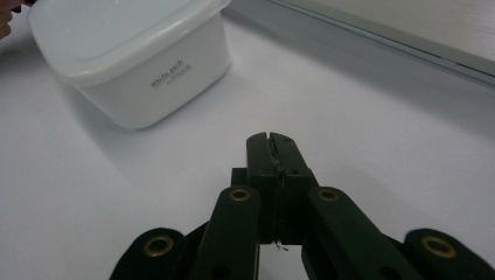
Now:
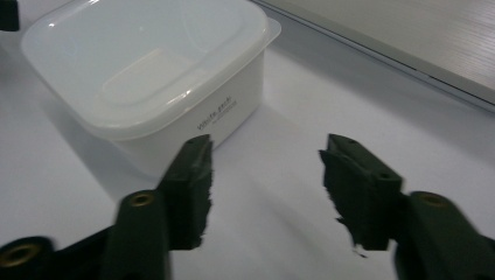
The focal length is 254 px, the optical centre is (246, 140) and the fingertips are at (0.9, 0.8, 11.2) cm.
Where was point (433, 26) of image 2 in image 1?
[458, 6]
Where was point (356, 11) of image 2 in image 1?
out of view
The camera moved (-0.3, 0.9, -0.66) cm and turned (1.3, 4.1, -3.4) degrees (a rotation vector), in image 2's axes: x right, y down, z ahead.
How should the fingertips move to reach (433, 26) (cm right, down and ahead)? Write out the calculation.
In image 1: (458, 6)
Lens distortion: small
Corrected for the turn = (458, 6) rotated by (-1.3, -4.1, 3.4) degrees = (434, 32)
Disparity in y = 32 − 26 = 6 px, too small to triangulate
Depth ≈ 20.1 cm
Right of the camera ≈ 15.0 cm
Down from the camera ≈ -9.2 cm
Offset = (right, down, depth) − fingertips = (15.0, -9.2, 20.1) − (0.9, 0.8, 11.2) = (14.1, -10.0, 8.9) cm
Between the fingers? no
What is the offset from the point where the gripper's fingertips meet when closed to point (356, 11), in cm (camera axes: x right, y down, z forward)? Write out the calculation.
In image 1: out of view, so can't triangulate
Depth ≈ 21.9 cm
Right of the camera ≈ 9.6 cm
Down from the camera ≈ -11.3 cm
Offset = (right, down, depth) − fingertips = (9.6, -11.3, 21.9) − (0.9, 0.8, 11.2) = (8.7, -12.1, 10.7) cm
Between the fingers? no
